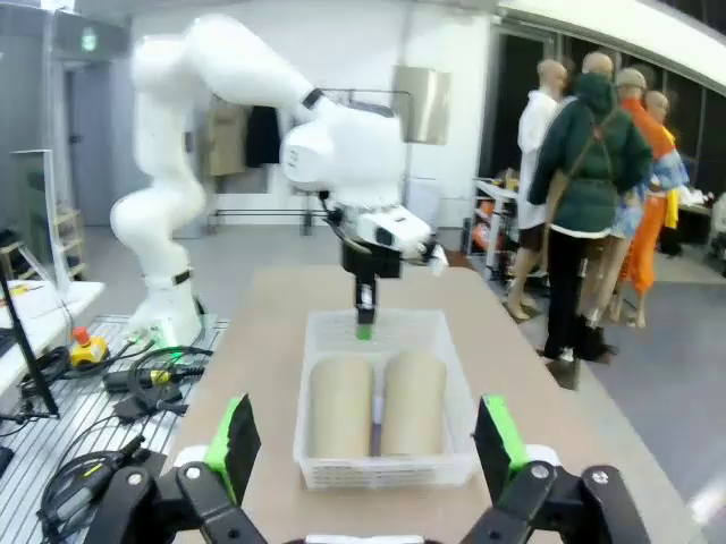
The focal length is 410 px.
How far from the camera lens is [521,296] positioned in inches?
100.11

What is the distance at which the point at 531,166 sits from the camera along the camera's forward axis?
201.1 cm

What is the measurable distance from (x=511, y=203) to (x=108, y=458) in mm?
2882

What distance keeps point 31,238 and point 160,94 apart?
68.6 centimetres

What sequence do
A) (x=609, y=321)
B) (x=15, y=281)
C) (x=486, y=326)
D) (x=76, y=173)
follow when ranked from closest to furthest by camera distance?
(x=486, y=326) → (x=15, y=281) → (x=609, y=321) → (x=76, y=173)

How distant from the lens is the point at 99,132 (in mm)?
3594

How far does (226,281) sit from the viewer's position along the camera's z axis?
9.475 feet

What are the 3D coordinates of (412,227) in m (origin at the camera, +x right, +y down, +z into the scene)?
(0.059, -0.078, 0.513)

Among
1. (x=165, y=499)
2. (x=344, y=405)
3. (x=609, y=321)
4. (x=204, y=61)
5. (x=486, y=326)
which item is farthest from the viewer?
(x=609, y=321)

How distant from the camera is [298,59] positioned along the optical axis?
3.453 metres

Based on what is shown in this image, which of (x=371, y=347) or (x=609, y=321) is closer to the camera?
(x=371, y=347)

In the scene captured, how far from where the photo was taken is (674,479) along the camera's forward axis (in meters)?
1.282

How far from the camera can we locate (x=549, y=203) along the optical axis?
185.9 centimetres

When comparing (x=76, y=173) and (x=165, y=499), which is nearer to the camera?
(x=165, y=499)

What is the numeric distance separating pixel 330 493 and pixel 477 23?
13.573ft

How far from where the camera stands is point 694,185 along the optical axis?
12.775 ft

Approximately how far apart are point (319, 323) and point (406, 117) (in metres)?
3.565

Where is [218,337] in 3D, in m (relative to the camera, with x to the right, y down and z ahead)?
(-0.368, 0.120, 0.985)

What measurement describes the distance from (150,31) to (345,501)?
4.542m

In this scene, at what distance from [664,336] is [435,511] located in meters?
2.820

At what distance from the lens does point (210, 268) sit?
3106 mm

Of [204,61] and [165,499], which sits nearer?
[165,499]

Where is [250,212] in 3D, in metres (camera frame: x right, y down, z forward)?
(-1.188, -0.790, 4.093)
